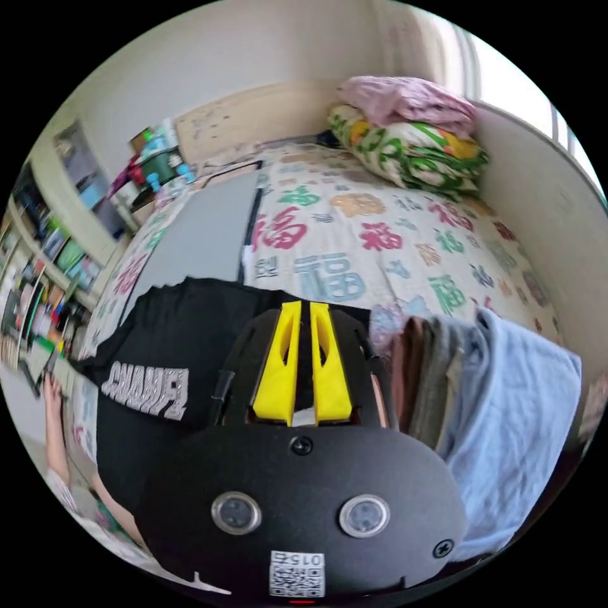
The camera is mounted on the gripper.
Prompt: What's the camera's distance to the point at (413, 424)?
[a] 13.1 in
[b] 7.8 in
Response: b

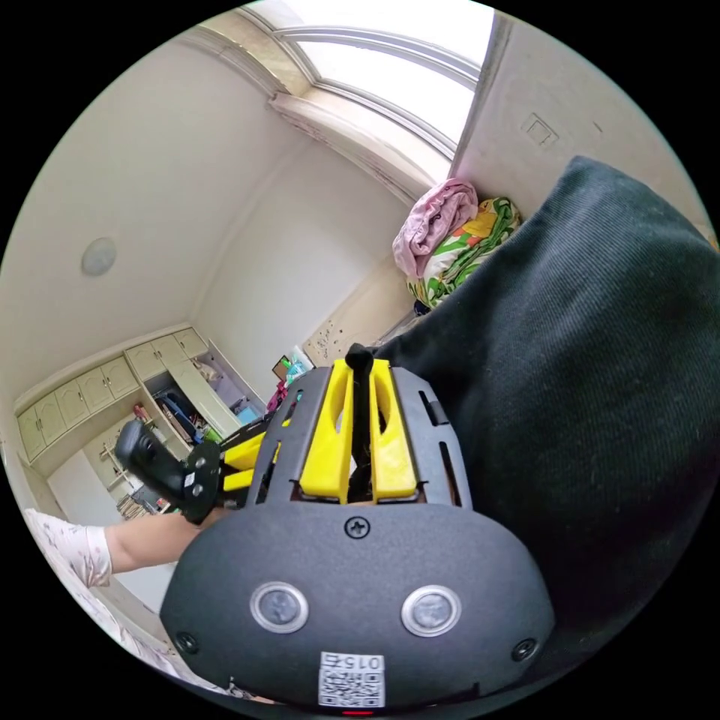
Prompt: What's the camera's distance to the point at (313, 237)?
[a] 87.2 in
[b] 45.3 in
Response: a

